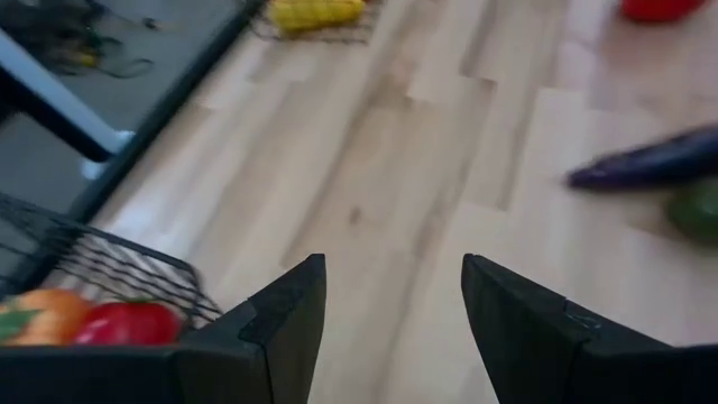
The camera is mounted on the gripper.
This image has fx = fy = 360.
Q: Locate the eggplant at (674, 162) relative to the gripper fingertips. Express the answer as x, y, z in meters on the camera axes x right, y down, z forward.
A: (0.232, -0.053, 0.169)
